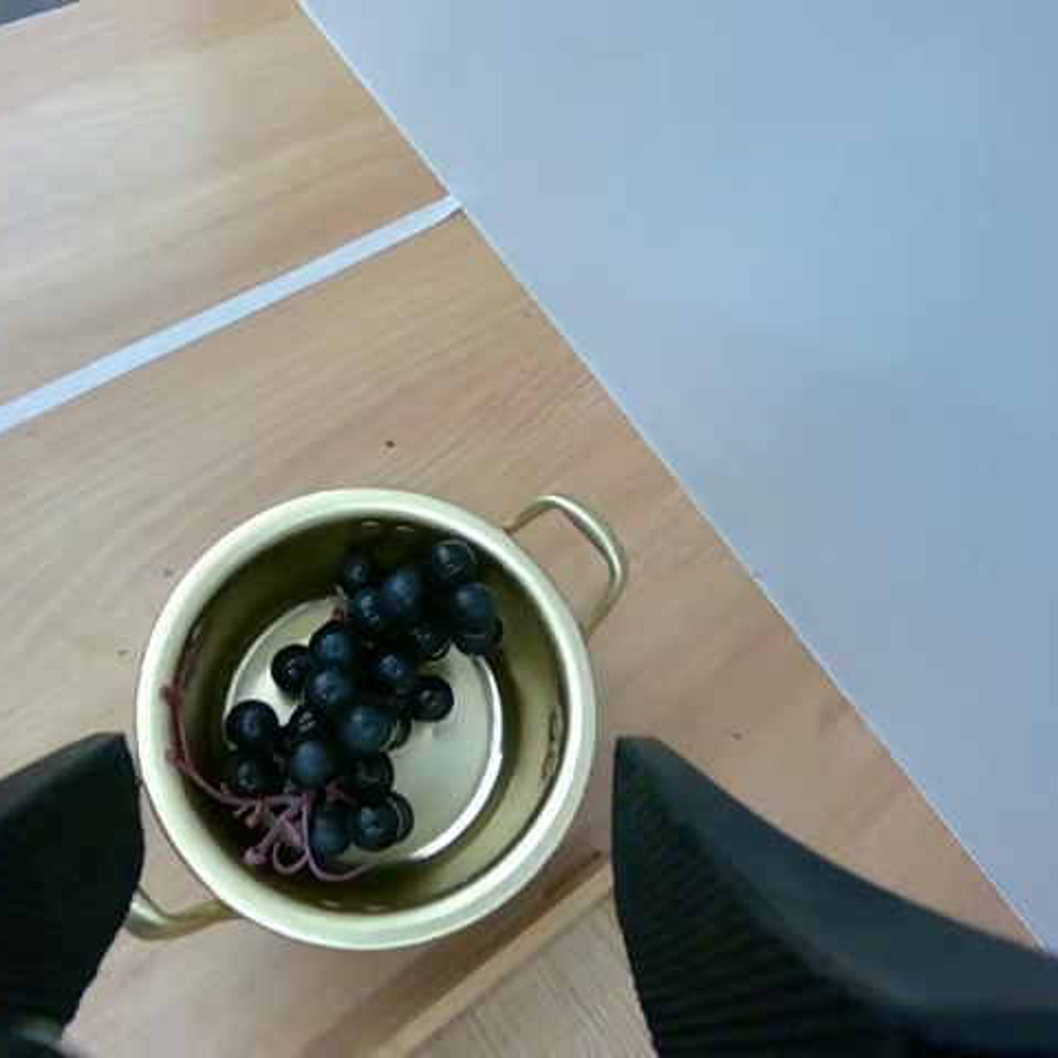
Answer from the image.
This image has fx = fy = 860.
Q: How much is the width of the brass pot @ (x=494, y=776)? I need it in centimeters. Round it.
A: about 16 centimeters
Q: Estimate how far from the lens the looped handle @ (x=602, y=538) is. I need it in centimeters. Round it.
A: about 33 centimeters
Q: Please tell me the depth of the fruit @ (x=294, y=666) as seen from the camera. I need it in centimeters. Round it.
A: about 36 centimeters
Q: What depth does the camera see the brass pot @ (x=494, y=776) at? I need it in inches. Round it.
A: about 14 inches
